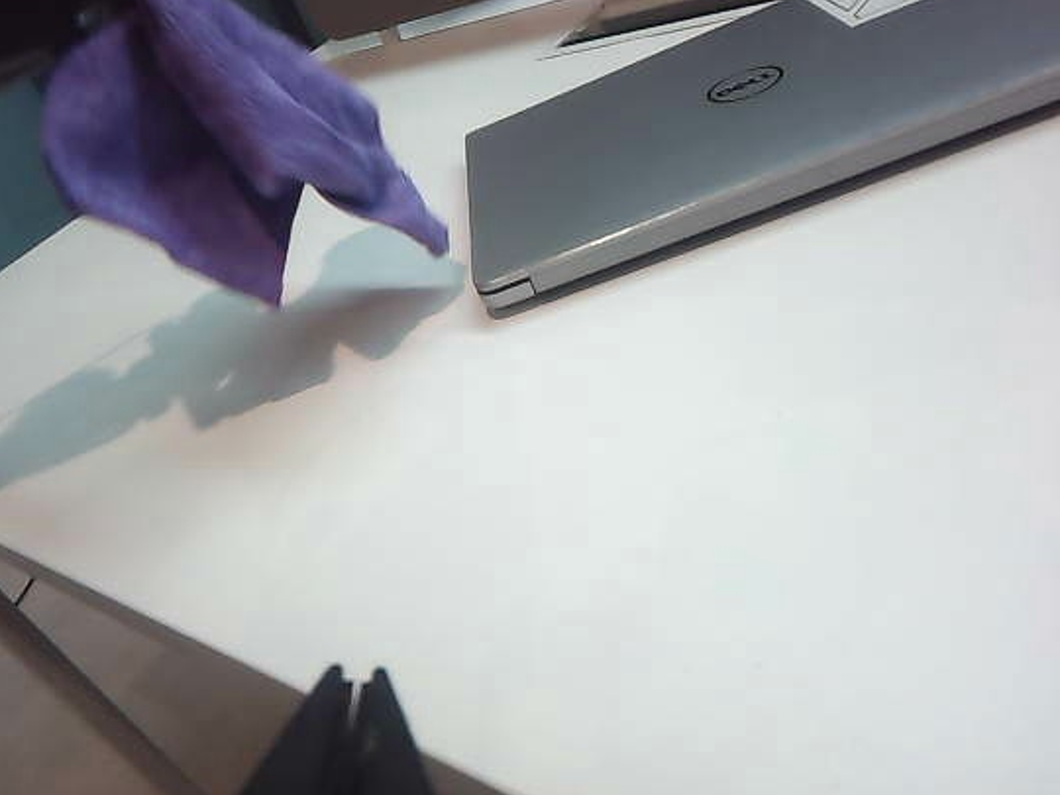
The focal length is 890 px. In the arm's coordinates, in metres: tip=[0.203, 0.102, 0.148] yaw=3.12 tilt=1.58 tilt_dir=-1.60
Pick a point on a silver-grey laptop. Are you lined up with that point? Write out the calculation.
Silver-grey laptop: pixel (927, 46)
Spot straight below the gripper: below the image
Error right in the image ≈ 0.213 m
Error up in the image ≈ 0.385 m
Image right, in the arm's axes = (cos(yaw), sin(yaw)) = (cos(3.12), sin(3.12)) = (-1.000, 0.022)
Image up, in the arm's axes = (-sin(yaw), cos(yaw)) = (-0.022, -1.000)
Move = error right × image right + error up × image up = 0.213 × (-1.000, 0.022) + 0.385 × (-0.022, -1.000) = (-0.221, -0.380) m
Goal = tip + move = (0.203, 0.102) + (-0.221, -0.380) = (-0.018, -0.278) m
Length of the move = √((-0.221)² + (-0.380)²) = 0.440 m
Lined up (within 0.02 m)? 0.440 ≥ 0.02, so no
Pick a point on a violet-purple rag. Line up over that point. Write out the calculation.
Violet-purple rag: pixel (193, 122)
Spot straight below the gripper: below the image
Error right in the image ≈ -0.116 m
Error up in the image ≈ 0.338 m
Image right, in the arm's axes = (cos(yaw), sin(yaw)) = (cos(3.12), sin(3.12)) = (-1.000, 0.022)
Image up, in the arm's axes = (-sin(yaw), cos(yaw)) = (-0.022, -1.000)
Move = error right × image right + error up × image up = -0.116 × (-1.000, 0.022) + 0.338 × (-0.022, -1.000) = (0.109, -0.341) m
Goal = tip + move = (0.203, 0.102) + (0.109, -0.341) = (0.312, -0.239) m
Length of the move = √(0.109² + (-0.341)²) = 0.358 m
Lined up to begin with (within 0.02 m)? 0.358 ≥ 0.02, so no
